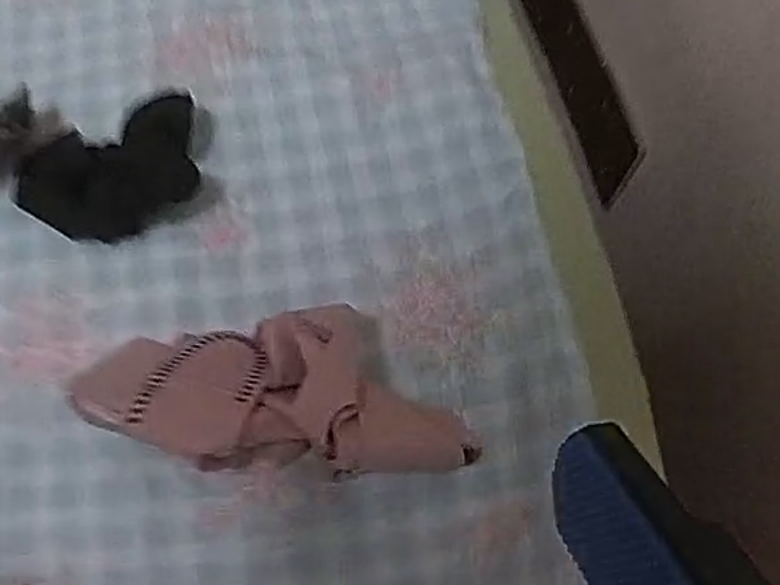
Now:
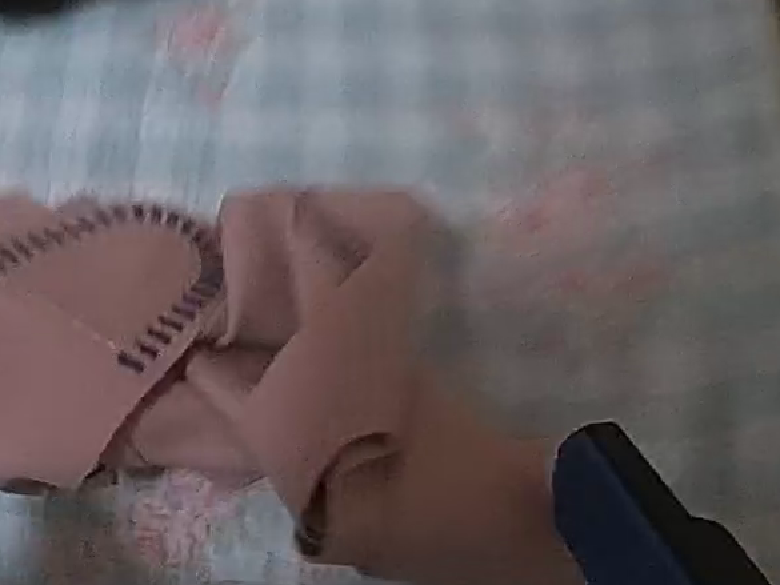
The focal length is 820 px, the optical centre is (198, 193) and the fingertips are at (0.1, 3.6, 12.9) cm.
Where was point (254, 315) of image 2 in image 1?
[286, 373]
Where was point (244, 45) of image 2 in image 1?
[246, 240]
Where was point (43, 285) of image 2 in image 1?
[191, 374]
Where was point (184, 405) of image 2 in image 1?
[266, 414]
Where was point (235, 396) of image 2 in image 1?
[287, 406]
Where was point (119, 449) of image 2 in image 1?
[244, 437]
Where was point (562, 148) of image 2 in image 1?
[420, 266]
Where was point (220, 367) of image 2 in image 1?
[277, 396]
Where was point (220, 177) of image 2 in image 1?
[248, 314]
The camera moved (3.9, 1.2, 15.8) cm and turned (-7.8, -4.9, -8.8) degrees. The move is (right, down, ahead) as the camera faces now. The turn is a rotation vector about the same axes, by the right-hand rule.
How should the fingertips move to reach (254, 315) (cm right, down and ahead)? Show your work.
Same point in image 1: (286, 373)
Lens distortion: small
Corrected for the turn = (286, 373) rotated by (7.8, 4.9, 8.8) degrees = (335, 277)
Parallax in x = 335 - 254 = 81 px
Pixels from centre = 335 - 198 = 137 px
Depth = (focal length × move right - pixels from centre × move ahead) / parallax = (820 × 3.9 - 137 × 15.8) / 81 = (3198 - 2164.6) / 81 = 1033.4 / 81 = 12.8 cm
Right of the camera = (x - centre x) × depth / focal length = (254 - 198) × 12.8 / 820 = 0.9 cm
Down from the camera = (y - centre y) × depth / focal length = (315 - 193) × 12.8 / 820 = 1.9 cm
Offset = (right, down, depth) - fingertips = (0.9, 1.9, 12.8) - (0.1, 3.6, 12.9) = (0.8, -1.7, -0.1) cm
Would the fingertips close on that exact spot? maybe
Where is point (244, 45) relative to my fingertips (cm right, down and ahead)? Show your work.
Same point in image 1: (246, 240)
Lens distortion: small
Corrected for the turn = (246, 240) rotated by (7.8, 4.9, 8.8) degrees = (318, 141)
Parallax in y = 141 - 45 = 96 px
Pixels from centre = 141 - 193 = -52 px
Depth = (focal length × move down - pixels from centre × move ahead) / parallax = (820 × 1.2 - (-52) × 15.8) / 96 = (984 - (-821.6)) / 96 = 1805.6 / 96 = 18.8 cm
Right of the camera = (x - centre x) × depth / focal length = (244 - 198) × 18.8 / 820 = 1.1 cm
Down from the camera = (y - centre y) × depth / focal length = (45 - 193) × 18.8 / 820 = -3.4 cm
Offset = (right, down, depth) - fingertips = (1.1, -3.4, 18.8) - (0.1, 3.6, 12.9) = (1.0, -7.0, 5.9) cm
Would the fingertips close on that exact spot? no
